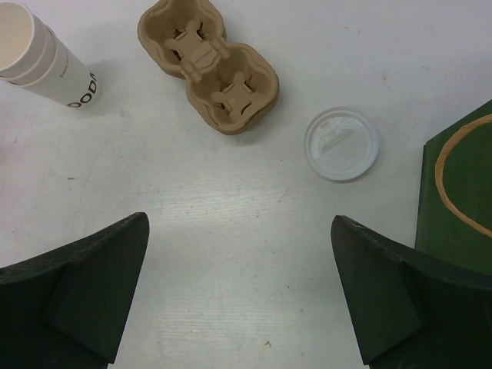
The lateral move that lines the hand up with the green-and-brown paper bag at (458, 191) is 198 mm to the right.
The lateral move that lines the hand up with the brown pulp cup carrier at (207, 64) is 44 mm to the left.
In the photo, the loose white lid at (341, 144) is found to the right of the gripper.
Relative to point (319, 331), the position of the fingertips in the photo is higher.
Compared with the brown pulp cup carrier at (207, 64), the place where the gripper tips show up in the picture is lower.
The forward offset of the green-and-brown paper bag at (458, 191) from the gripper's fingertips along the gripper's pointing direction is 88 mm.
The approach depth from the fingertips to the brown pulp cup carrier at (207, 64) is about 283 mm.
